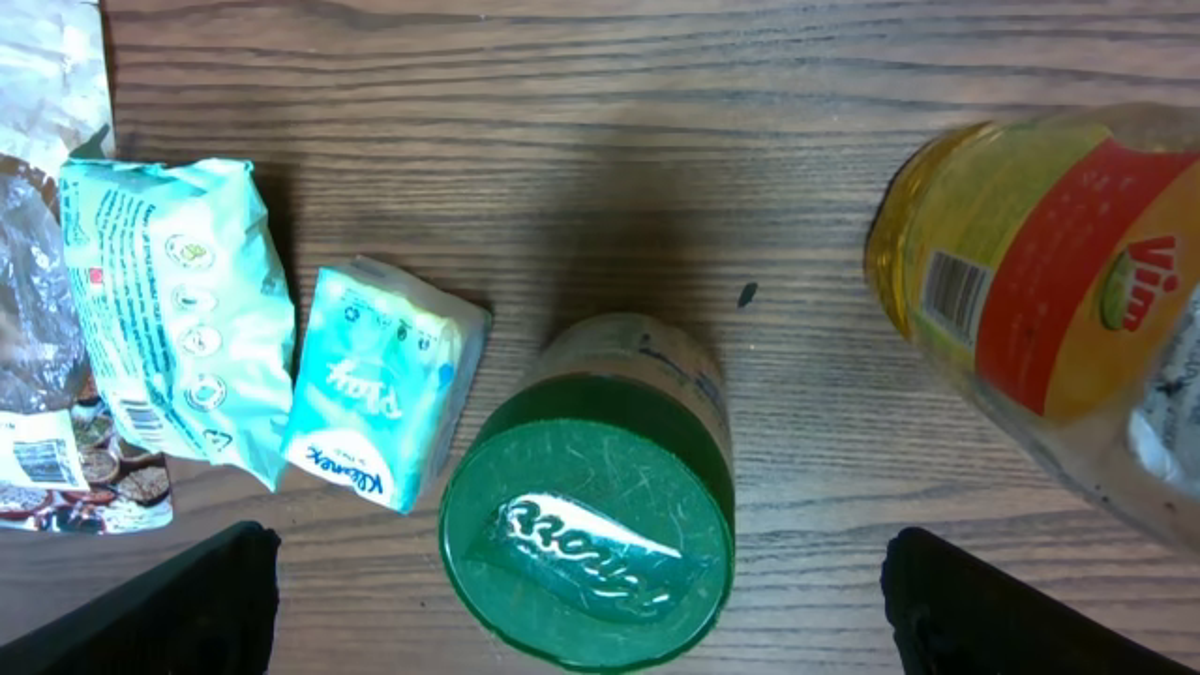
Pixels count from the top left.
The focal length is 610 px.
> If the tissue pack at (385, 383) and the yellow vim bottle at (1050, 282) swapped places, would the tissue pack at (385, 383) end up farther left in the picture?
No.
> If the tissue pack at (385, 383) tows the yellow vim bottle at (1050, 282) behind it, which way is the pair heading in the image, right or left?
Left.
> If the camera faces along -z, as in OpenGL, which would have the smaller z coordinate, the yellow vim bottle at (1050, 282) or the tissue pack at (385, 383)?
The tissue pack.
